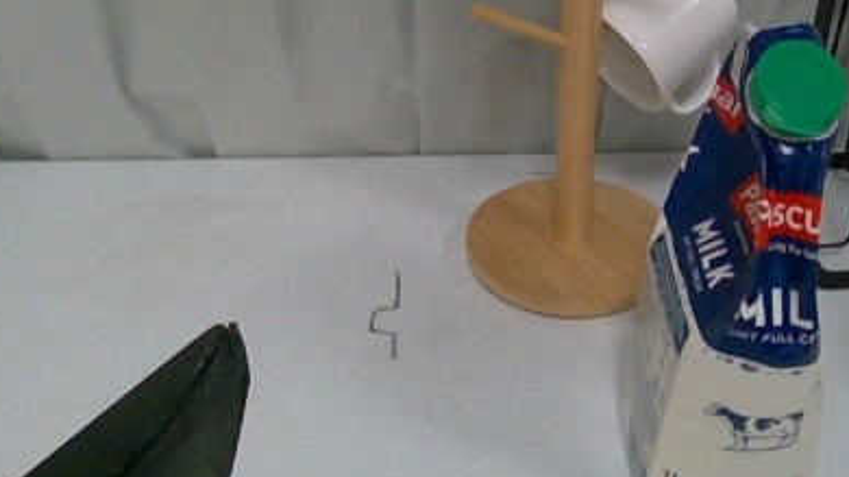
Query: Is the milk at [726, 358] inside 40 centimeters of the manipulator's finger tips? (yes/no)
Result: Yes.
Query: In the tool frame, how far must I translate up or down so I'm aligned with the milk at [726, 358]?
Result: Down: 14.2 centimeters.
